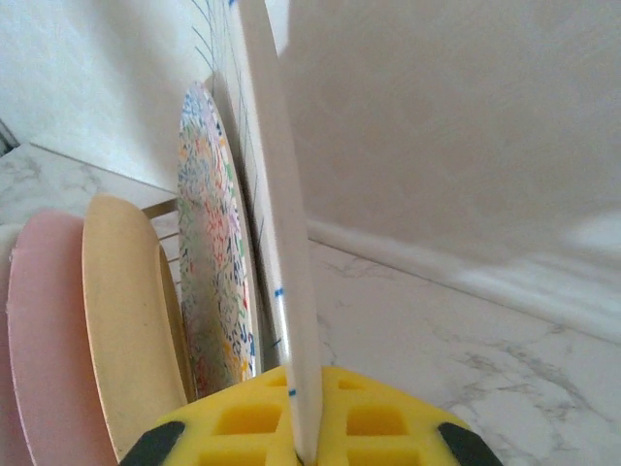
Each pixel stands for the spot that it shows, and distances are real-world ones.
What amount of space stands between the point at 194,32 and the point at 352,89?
0.146 meters

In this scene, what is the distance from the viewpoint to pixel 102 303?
170mm

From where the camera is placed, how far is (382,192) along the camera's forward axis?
1.118ft

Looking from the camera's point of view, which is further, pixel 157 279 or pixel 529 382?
pixel 529 382

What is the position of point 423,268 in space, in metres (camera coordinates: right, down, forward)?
(0.115, 0.033, 0.386)

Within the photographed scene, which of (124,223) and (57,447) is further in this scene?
(124,223)

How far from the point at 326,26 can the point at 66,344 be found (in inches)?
9.50

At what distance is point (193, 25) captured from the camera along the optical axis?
1.021 ft

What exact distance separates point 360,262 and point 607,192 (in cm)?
23.0

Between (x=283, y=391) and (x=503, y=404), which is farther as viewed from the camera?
(x=503, y=404)

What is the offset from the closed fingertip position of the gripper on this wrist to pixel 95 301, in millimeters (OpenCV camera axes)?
(-96, -7, 76)

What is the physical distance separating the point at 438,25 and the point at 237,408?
23.5 cm

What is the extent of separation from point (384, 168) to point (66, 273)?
0.781 feet

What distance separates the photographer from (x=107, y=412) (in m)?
0.161

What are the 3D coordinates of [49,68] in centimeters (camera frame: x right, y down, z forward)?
(-32.2, -20.7, 46.8)

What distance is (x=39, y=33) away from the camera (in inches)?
16.83

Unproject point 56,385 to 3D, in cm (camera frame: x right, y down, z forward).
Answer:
(-10.9, 6.5, 16.3)

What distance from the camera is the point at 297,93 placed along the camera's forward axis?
0.309 meters

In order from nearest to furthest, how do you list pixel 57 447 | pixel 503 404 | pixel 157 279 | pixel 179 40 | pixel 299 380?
pixel 299 380, pixel 57 447, pixel 157 279, pixel 503 404, pixel 179 40

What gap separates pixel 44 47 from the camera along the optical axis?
1.450 ft

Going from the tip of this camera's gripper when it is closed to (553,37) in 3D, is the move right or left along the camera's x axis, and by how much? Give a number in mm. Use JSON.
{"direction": "right", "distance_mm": 128}

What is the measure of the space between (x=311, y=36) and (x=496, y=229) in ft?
0.675

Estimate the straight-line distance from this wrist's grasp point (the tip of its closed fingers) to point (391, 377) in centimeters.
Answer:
26.3

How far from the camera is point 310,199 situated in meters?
0.397

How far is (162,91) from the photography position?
391 mm

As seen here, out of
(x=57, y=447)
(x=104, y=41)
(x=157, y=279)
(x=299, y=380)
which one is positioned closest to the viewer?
(x=299, y=380)

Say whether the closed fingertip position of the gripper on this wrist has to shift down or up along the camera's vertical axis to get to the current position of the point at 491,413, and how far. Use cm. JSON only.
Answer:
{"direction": "down", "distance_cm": 10.6}
